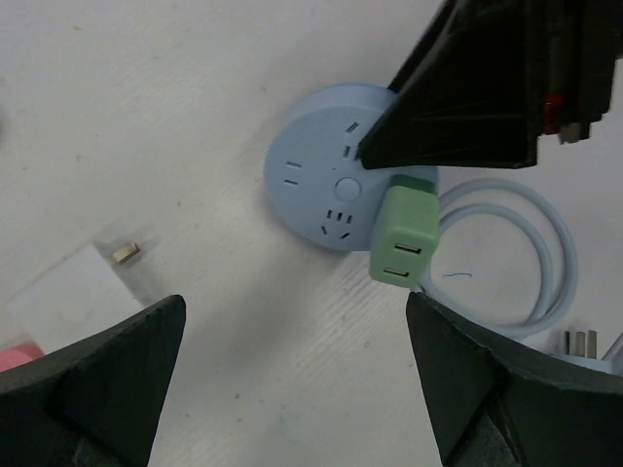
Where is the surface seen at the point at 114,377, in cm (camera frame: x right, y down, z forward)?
(-5.1, 3.5, 9.4)

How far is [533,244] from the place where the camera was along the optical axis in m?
0.30

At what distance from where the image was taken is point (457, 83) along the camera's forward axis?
0.500 feet

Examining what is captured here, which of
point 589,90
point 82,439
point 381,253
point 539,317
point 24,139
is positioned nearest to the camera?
point 82,439

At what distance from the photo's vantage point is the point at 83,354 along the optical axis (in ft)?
0.29

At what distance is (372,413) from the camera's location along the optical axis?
266 mm

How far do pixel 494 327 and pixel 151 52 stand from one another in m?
0.32

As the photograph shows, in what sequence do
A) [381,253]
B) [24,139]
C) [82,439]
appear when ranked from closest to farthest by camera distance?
1. [82,439]
2. [381,253]
3. [24,139]

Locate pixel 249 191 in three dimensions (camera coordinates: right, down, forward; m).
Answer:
(-0.047, -0.032, 0.264)

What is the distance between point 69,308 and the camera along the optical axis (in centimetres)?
20.9

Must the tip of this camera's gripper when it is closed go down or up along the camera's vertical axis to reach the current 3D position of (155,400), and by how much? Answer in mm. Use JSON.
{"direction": "down", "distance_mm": 27}

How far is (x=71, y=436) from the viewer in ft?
0.26

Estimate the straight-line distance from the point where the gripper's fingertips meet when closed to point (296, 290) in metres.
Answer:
0.12

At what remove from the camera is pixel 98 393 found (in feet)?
0.29

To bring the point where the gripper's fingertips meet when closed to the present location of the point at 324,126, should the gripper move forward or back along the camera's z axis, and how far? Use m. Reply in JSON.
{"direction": "forward", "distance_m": 0.045}

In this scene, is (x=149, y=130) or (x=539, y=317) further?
(x=539, y=317)

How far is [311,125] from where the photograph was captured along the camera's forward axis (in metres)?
0.19

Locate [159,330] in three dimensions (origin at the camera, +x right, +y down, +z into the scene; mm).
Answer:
(-51, 30, 122)

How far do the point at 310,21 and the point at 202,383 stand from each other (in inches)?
10.62

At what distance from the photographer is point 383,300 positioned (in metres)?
0.27

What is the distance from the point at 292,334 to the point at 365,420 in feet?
0.26

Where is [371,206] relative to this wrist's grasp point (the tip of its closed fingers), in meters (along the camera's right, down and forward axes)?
(0.039, -0.041, 0.069)

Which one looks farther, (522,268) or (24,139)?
(522,268)

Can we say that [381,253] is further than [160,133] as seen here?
No

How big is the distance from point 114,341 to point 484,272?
0.27 m

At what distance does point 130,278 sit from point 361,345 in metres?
0.16

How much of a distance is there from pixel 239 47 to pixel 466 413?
271mm
